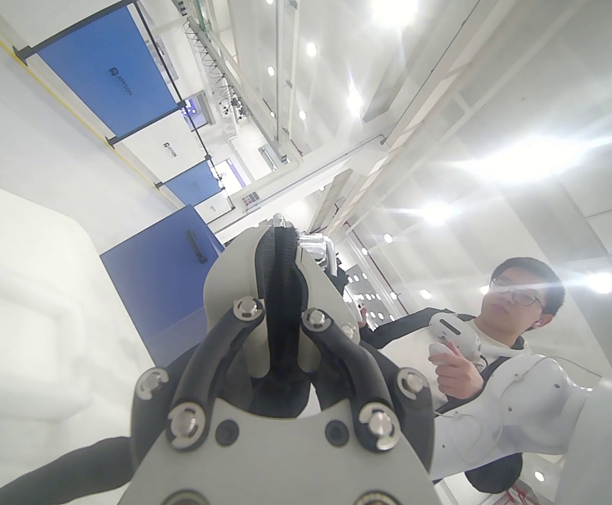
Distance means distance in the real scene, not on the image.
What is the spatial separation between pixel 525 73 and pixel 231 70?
5514 mm

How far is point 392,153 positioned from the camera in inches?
231.98

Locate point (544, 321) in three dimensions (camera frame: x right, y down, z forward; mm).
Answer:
(671, 194, 742)

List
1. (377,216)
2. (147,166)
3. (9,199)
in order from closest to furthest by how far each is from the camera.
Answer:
(9,199), (147,166), (377,216)

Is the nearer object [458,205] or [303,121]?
[458,205]

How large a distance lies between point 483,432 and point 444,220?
594.7 cm

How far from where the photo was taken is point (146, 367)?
1.635ft

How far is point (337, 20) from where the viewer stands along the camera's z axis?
157.14 inches

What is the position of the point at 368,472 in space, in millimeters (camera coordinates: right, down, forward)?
(13, 46, 54)

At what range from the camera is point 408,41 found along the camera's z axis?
3.88 m

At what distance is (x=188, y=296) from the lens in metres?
0.80

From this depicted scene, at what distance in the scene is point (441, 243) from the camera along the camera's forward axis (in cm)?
601.1

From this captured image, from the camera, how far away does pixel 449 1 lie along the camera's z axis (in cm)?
325.9

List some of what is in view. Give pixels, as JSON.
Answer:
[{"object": "lock", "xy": [317, 246]}]

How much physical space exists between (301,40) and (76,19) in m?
3.82

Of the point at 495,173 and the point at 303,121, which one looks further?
the point at 303,121

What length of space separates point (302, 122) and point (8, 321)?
265.53 inches

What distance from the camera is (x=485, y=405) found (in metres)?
0.42
